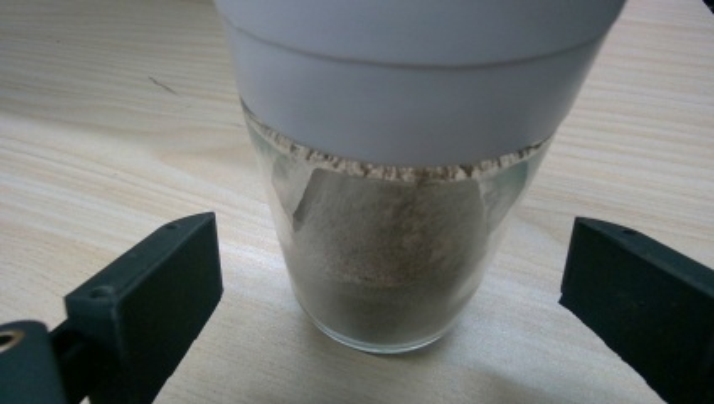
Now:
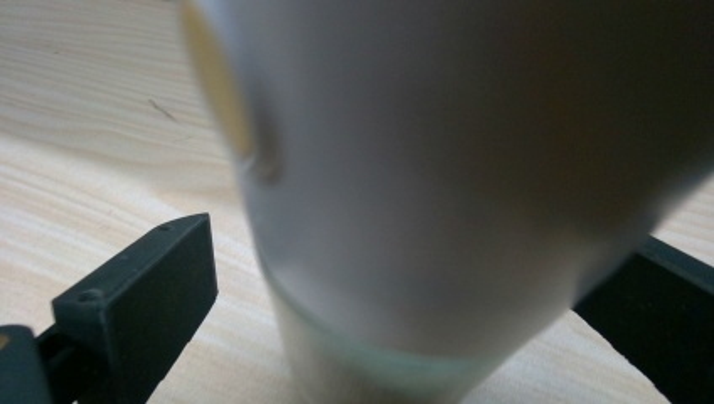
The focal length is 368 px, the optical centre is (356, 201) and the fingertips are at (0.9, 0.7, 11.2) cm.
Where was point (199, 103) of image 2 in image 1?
[198, 77]
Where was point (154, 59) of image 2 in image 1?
[152, 42]
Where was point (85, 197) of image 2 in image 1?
[89, 164]
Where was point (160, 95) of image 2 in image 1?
[159, 72]
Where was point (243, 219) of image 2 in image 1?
[245, 174]
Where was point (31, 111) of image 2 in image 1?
[34, 93]
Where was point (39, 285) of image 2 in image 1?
[49, 241]
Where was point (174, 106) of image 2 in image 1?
[173, 81]
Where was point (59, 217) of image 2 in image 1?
[65, 182]
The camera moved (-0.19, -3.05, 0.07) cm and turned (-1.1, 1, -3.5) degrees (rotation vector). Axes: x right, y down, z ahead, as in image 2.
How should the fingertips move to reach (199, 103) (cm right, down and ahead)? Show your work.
Match in image 1: (198, 77)
Lens distortion: small
Without the rotation = (198, 77) rotated by (1.1, -1, 3.5) degrees = (197, 58)
Shift in y = 58 − 103 = -45 px
Pixels from centre = 58 − 201 = -143 px
Depth = (focal length × move down − pixels from centre × move ahead) / shift = (368 × (-3.05) − (-143) × 0.07) / (-45) = (-1122.4 − (-10.01)) / (-45) = -1112.39 / (-45) = 24.7 cm
Right of the camera = (x − centre x) × depth / focal length = (199 − 356) × 24.7 / 368 = -10.5 cm
Down from the camera = (y − centre y) × depth / focal length = (103 − 201) × 24.7 / 368 = -6.6 cm
Offset = (right, down, depth) − fingertips = (-10.5, -6.6, 24.7) − (0.9, 0.7, 11.2) = (-11.4, -7.3, 13.5) cm
Is that point where the fingertips would close? no
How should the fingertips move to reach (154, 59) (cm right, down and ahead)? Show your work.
Match in image 1: (152, 42)
Lens distortion: small
Without the rotation = (152, 42) rotated by (1.1, -1, 3.5) degrees = (152, 19)
Shift in y = 19 − 59 = -40 px
Pixels from centre = 19 − 201 = -182 px
Depth = (focal length × move down − pixels from centre × move ahead) / shift = (368 × (-3.05) − (-182) × 0.07) / (-40) = (-1122.4 − (-12.74)) / (-40) = -1109.66 / (-40) = 27.7 cm
Right of the camera ≈ -15.4 cm
Down from the camera ≈ -10.9 cm
Offset = (right, down, depth) − fingertips = (-15.4, -10.9, 27.7) − (0.9, 0.7, 11.2) = (-16.3, -11.6, 16.5) cm
Is that point where the fingertips would close? no
